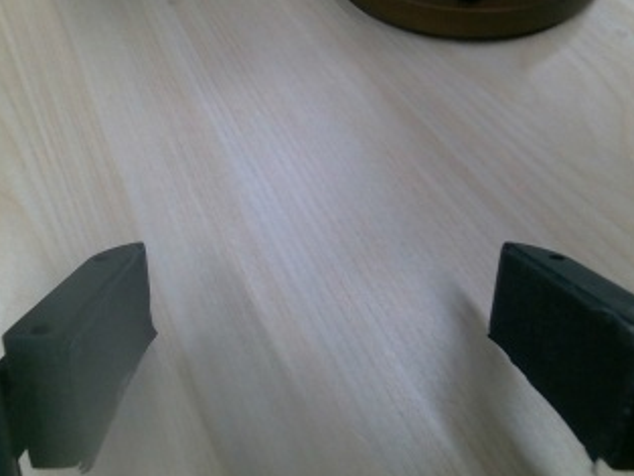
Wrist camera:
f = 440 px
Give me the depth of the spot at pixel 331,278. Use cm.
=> Approx. 11.7 cm
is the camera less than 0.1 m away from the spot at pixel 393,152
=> No
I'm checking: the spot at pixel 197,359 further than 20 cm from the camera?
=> No
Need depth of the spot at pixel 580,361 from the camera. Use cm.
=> Approx. 7.2 cm
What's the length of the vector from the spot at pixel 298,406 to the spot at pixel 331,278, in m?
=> Approx. 0.033 m
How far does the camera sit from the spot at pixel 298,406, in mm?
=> Approx. 103 mm
